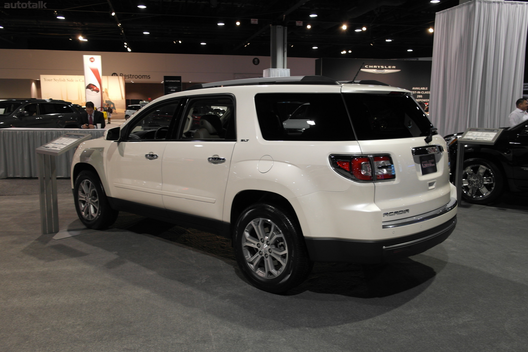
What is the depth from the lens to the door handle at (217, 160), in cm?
407.3
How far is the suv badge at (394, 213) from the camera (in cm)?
330.1
